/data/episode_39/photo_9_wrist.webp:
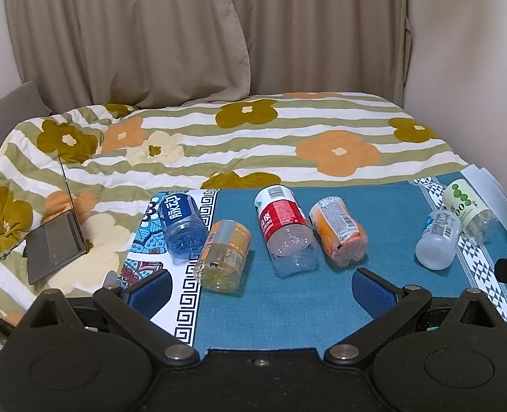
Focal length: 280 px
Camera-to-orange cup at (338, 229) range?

about 339 mm

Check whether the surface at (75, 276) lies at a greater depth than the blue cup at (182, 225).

yes

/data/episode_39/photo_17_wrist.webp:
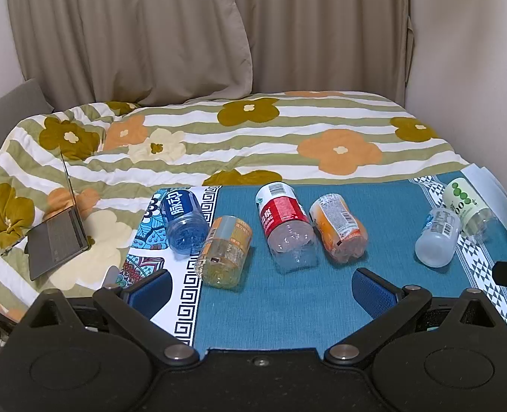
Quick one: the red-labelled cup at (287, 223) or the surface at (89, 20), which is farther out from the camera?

the surface at (89, 20)

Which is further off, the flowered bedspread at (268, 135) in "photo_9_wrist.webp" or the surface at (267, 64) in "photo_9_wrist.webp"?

the surface at (267, 64) in "photo_9_wrist.webp"

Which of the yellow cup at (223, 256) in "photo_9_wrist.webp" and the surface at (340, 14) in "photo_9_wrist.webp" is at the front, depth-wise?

the yellow cup at (223, 256) in "photo_9_wrist.webp"

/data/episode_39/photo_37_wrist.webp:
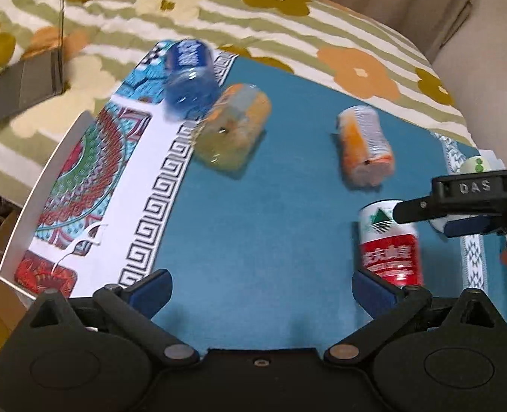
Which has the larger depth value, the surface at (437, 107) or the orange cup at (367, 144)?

the surface at (437, 107)

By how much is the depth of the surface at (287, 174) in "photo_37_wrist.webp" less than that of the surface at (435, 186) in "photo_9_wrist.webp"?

161 mm

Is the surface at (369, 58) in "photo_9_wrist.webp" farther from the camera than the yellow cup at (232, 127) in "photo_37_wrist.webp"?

yes

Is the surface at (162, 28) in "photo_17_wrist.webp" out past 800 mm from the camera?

yes

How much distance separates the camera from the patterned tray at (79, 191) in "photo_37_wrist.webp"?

about 240 mm

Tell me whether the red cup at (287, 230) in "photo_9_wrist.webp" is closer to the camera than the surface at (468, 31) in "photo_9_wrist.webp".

yes

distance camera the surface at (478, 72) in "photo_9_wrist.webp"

about 727 mm

